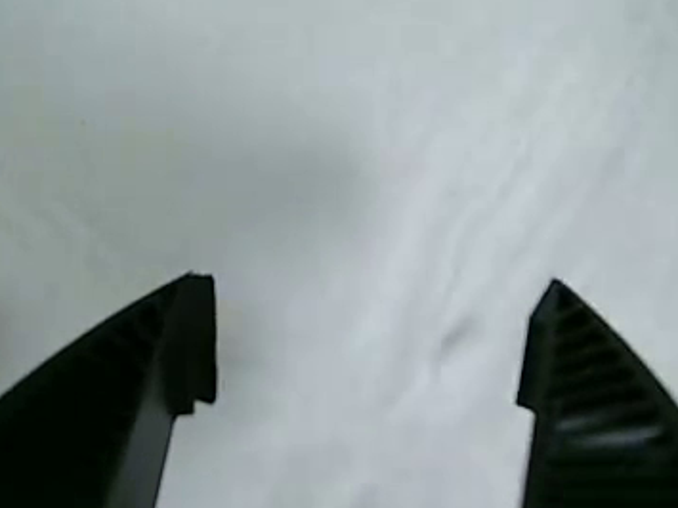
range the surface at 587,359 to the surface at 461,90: 3.2 inches
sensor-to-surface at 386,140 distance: 7.0 inches
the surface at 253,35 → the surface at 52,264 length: 2.5 inches
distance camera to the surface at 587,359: 4.6 inches
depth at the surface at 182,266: 6.5 inches
